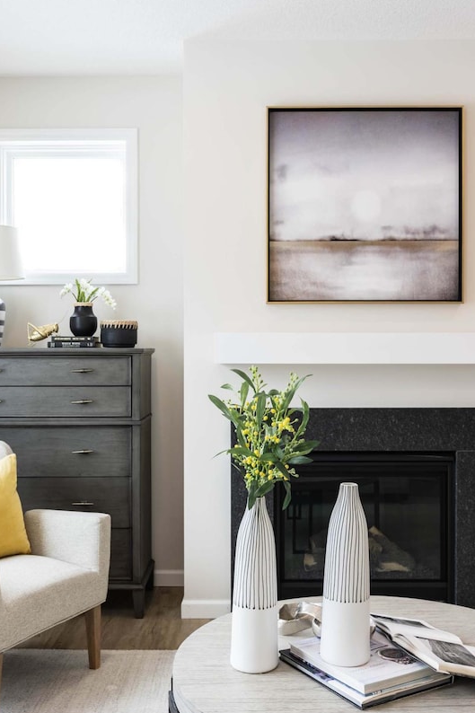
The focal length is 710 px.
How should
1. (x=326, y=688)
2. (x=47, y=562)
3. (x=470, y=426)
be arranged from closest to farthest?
1. (x=326, y=688)
2. (x=47, y=562)
3. (x=470, y=426)

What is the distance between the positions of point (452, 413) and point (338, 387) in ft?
1.71

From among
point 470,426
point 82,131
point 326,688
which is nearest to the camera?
point 326,688

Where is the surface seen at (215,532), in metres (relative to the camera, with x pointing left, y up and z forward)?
(0.10, -0.81, 3.27)

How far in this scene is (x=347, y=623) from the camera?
1.61m

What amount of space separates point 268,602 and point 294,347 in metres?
1.62

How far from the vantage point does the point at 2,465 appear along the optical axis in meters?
2.77

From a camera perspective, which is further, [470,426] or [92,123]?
[92,123]

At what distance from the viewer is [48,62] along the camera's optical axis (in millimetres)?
3547

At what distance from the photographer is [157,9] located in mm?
2944

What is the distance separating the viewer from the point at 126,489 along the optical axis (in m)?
3.29

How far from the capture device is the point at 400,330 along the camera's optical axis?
322 cm

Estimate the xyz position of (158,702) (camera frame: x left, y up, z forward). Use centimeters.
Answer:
(27, -118, 242)

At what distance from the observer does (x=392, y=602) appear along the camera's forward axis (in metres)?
2.18

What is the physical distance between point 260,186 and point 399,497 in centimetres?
157

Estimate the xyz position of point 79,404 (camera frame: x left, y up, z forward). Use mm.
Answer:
(725, -220, 3259)

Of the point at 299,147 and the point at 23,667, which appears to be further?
the point at 299,147

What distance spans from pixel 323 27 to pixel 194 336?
4.85 ft

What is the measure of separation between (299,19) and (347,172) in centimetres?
68

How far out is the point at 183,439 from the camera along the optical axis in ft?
11.8

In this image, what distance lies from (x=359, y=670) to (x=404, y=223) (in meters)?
2.13

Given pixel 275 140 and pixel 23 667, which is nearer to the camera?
pixel 23 667

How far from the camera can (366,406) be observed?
3228mm
